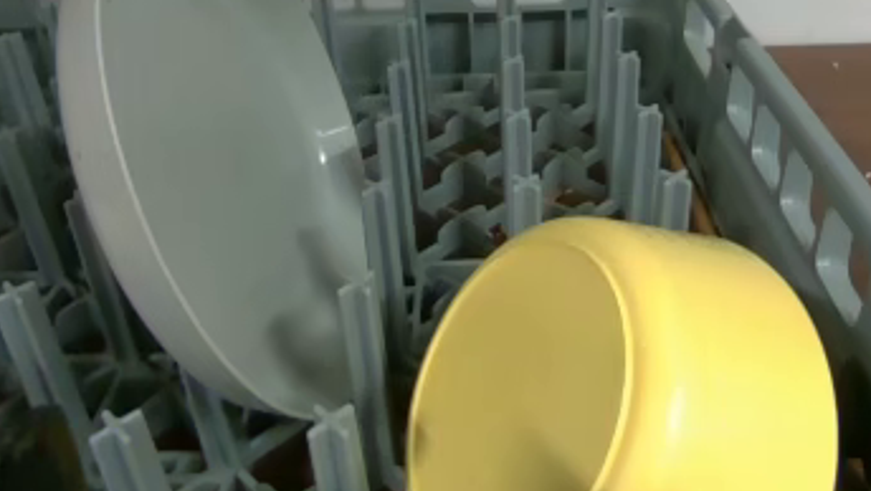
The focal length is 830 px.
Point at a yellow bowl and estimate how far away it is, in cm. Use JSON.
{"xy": [621, 454], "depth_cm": 16.8}
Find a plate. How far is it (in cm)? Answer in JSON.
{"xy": [206, 112], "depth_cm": 29.5}
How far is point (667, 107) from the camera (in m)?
0.510
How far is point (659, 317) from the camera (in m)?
0.180
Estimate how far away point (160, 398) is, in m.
0.303
